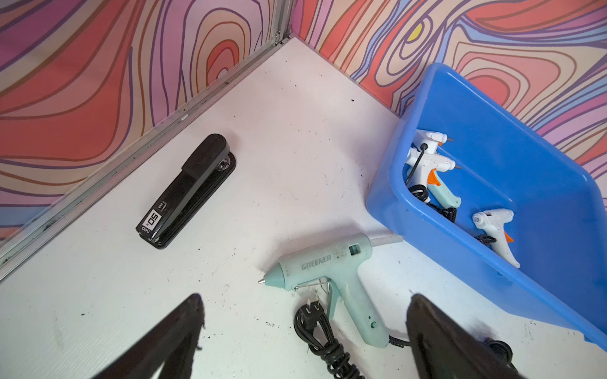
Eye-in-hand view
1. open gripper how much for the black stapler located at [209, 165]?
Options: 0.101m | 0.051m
0.051m
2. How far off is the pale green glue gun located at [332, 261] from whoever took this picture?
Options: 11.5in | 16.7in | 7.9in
11.5in
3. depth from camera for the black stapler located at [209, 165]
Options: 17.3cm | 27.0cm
27.0cm
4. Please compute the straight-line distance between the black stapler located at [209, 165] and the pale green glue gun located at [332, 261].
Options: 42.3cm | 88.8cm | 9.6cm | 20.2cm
20.2cm
